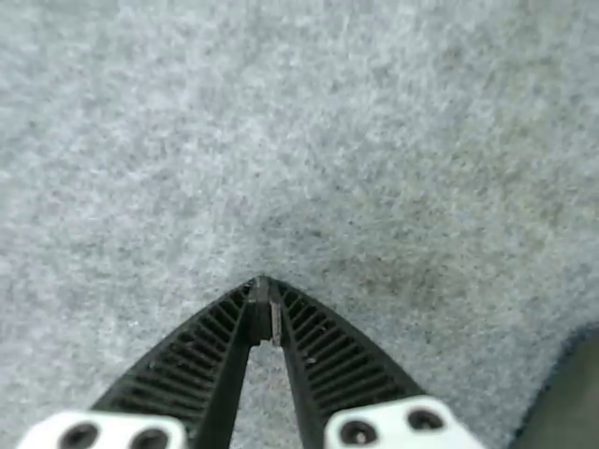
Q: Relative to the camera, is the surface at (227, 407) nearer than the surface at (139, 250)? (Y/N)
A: Y
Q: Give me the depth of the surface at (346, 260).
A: 4.7 inches
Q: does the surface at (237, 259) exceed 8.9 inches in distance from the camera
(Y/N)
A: N
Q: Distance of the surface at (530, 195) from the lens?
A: 4.5 inches
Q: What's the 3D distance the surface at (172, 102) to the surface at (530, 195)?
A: 3.8 inches
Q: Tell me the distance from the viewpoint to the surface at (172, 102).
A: 4.1 inches
